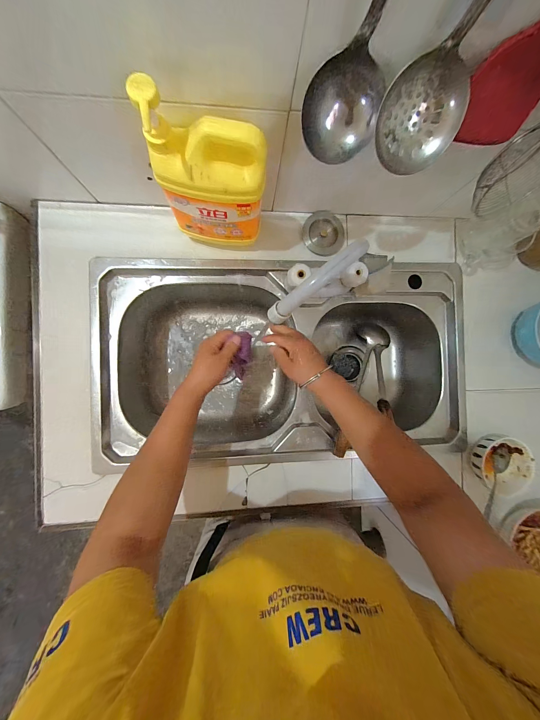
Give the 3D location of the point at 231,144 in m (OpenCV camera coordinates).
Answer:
(-0.045, -0.249, 0.296)

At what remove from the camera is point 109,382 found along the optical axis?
1.593 feet

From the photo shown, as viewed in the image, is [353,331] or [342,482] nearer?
[342,482]

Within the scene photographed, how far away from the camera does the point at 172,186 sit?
0.342 meters

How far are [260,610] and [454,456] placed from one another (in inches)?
19.73

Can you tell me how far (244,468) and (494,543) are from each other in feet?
1.210

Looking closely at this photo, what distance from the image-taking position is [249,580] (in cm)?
25.9

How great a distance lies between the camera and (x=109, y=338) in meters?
0.487

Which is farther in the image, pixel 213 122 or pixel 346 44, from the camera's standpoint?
pixel 213 122

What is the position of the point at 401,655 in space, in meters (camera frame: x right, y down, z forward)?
(0.097, 0.217, 0.188)

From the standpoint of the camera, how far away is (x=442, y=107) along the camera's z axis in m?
0.280

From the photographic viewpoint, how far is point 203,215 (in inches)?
15.37

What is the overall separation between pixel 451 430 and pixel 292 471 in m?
0.345

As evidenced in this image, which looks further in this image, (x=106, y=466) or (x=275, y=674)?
(x=106, y=466)

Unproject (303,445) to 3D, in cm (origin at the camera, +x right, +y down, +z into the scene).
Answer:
(6.6, 17.1, 51.1)

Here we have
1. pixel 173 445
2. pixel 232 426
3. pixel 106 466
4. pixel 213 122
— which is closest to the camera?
pixel 213 122

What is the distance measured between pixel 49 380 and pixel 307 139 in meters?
0.571

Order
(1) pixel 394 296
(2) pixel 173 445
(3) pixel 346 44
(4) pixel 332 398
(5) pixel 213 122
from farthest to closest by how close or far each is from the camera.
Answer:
(1) pixel 394 296 > (4) pixel 332 398 > (2) pixel 173 445 > (5) pixel 213 122 > (3) pixel 346 44

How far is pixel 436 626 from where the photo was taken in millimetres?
222

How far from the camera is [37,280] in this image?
468 mm

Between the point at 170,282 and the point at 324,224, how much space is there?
33.0 cm

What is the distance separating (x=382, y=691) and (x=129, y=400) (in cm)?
52.5

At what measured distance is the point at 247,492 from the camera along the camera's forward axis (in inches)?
19.64
